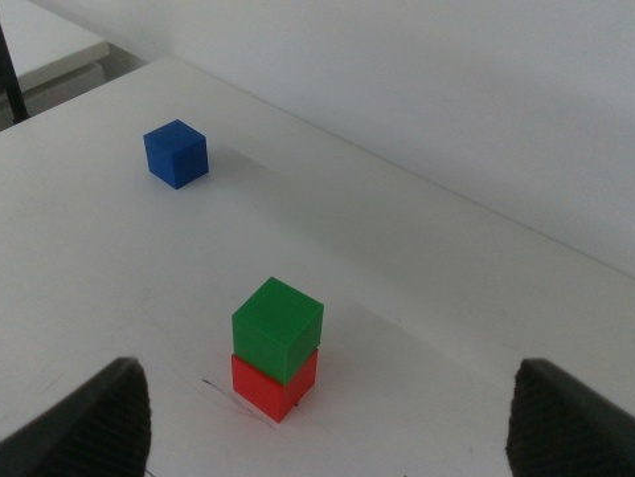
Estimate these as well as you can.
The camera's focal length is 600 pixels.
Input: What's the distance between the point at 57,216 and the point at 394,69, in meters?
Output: Approx. 0.402m.
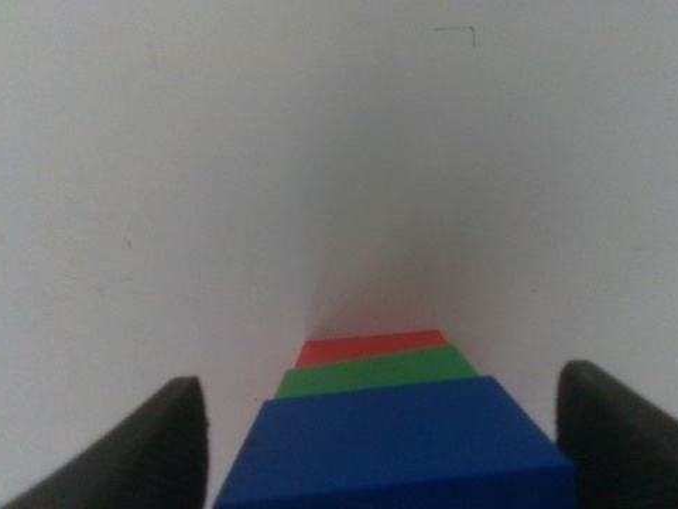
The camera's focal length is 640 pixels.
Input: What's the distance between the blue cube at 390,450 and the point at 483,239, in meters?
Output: Approx. 0.126m.
